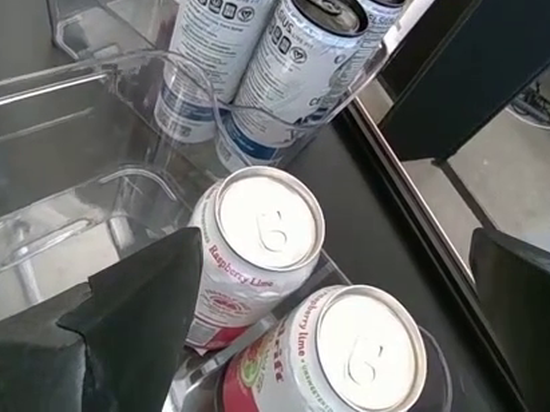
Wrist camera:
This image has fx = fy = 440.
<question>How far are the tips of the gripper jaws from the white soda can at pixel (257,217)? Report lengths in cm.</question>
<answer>9.3cm</answer>
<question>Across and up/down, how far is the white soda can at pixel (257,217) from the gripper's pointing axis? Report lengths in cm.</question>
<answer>2.8cm to the left, then 3.3cm down</answer>
